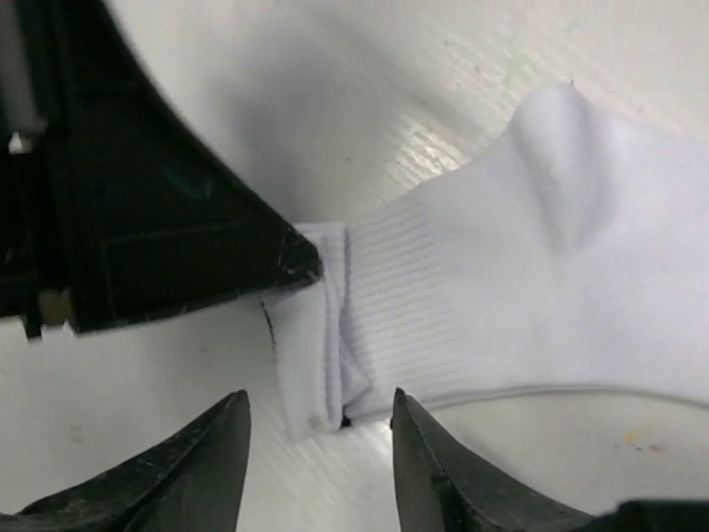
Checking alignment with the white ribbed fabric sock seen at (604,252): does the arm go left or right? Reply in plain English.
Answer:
Horizontally, the white ribbed fabric sock seen at (604,252) is offset from the gripper to the right.
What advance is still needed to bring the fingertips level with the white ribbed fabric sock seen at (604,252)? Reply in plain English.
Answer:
Measured along the approach axis, the fingertips are short of the white ribbed fabric sock seen at (604,252) by 5.5 cm.
